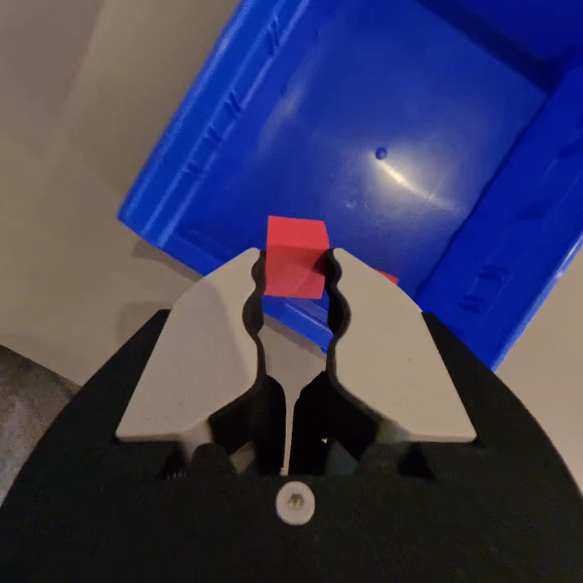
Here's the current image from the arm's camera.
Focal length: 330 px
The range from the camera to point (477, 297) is 21.3 centimeters.
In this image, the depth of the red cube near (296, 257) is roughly 13.2 centimeters.
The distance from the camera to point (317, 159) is 26.1 centimeters.
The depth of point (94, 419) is 6.7 centimeters.
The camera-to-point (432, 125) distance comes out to 25.7 centimeters.
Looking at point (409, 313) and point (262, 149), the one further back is point (262, 149).
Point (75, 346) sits 28.2 centimeters from the camera.
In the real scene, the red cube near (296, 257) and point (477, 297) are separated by 14.5 centimeters, point to point.
